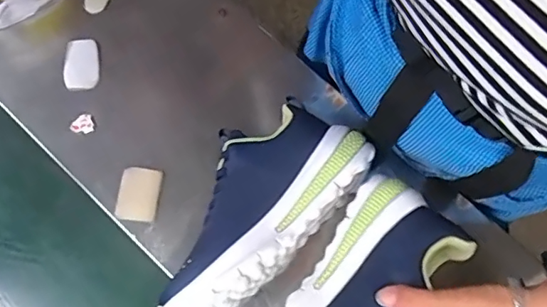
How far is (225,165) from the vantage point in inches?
19.29

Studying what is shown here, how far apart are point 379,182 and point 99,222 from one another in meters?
0.300

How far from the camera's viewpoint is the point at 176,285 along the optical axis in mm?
435

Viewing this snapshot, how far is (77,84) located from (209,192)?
0.629ft

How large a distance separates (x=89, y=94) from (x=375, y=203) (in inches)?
12.84

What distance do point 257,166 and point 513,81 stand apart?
24.3 centimetres

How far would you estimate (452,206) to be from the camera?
1.921 ft

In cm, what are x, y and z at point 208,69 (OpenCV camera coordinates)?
(-7.6, -9.8, 60.4)

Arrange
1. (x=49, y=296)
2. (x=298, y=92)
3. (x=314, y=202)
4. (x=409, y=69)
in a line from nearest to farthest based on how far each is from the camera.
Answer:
1. (x=409, y=69)
2. (x=314, y=202)
3. (x=49, y=296)
4. (x=298, y=92)

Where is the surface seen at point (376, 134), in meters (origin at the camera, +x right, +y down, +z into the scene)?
(0.098, -0.018, 0.498)

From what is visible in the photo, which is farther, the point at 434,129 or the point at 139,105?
the point at 139,105

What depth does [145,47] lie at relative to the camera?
587mm

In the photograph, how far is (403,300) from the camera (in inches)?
16.17

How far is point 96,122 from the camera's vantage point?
1.838 ft

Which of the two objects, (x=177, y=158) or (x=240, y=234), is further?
(x=177, y=158)

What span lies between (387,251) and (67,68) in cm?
38.9

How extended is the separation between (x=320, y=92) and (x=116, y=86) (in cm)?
23.4

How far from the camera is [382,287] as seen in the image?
43.3cm

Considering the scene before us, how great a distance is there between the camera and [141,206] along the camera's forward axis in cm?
53.2

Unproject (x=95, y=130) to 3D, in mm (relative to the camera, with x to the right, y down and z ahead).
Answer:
(-194, -25, 559)

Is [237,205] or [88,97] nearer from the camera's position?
[237,205]

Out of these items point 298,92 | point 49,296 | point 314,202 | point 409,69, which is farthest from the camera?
point 298,92

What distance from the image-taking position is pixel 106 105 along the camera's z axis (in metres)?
0.566
